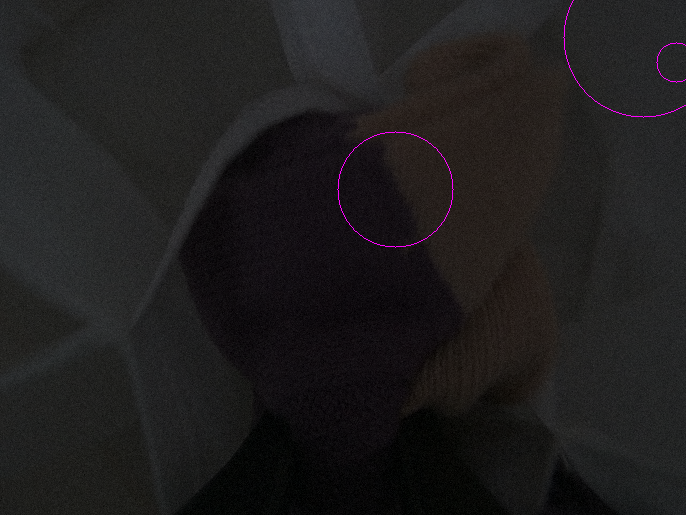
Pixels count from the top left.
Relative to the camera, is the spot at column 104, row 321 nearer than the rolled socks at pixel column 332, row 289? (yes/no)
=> no
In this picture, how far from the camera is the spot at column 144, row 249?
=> roughly 12.7 cm
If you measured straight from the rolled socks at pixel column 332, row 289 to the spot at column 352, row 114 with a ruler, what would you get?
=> roughly 3.2 cm
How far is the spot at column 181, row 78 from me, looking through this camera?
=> roughly 11.7 cm
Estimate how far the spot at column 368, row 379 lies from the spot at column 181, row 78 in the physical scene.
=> roughly 9.6 cm
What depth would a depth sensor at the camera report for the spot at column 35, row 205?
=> roughly 12.3 cm
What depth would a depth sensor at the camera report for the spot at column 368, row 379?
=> roughly 7.3 cm
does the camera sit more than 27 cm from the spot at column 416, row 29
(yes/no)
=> no
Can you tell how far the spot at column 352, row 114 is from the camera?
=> roughly 7.7 cm
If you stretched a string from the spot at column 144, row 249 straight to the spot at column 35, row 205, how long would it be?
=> roughly 3.4 cm
